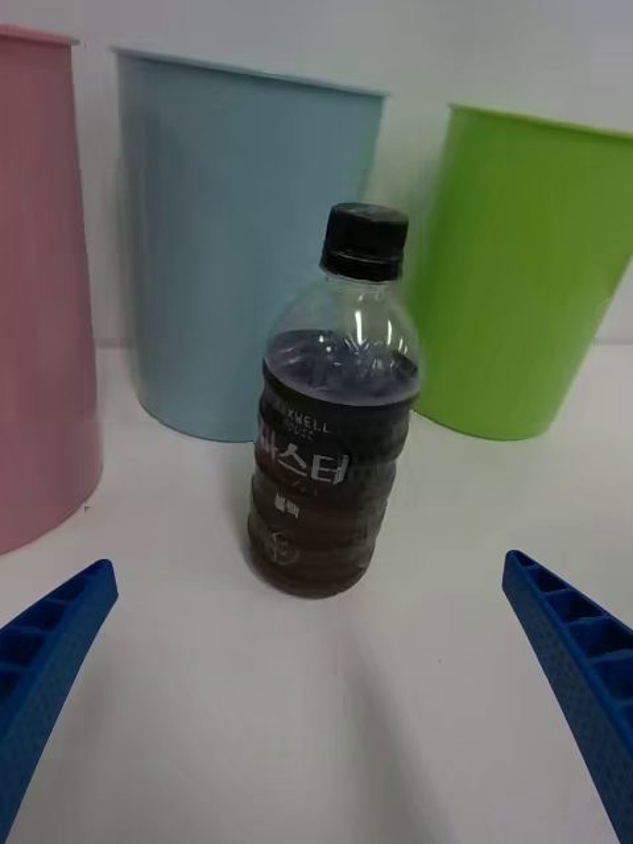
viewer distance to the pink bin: 25.2 cm
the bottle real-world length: 18.2 cm
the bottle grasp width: 6.1 cm
